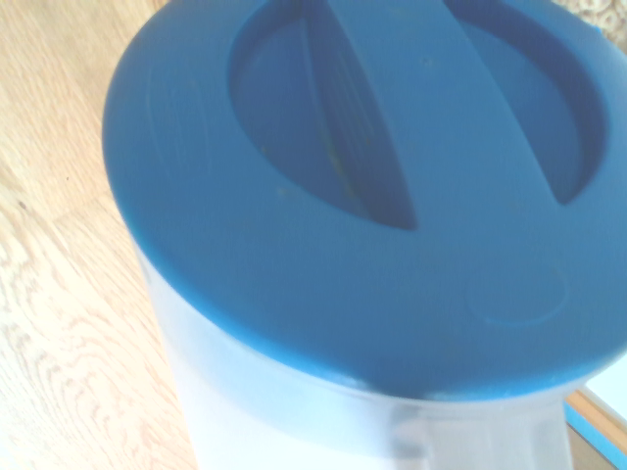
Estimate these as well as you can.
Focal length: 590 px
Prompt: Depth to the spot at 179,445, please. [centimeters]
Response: 50.7 cm

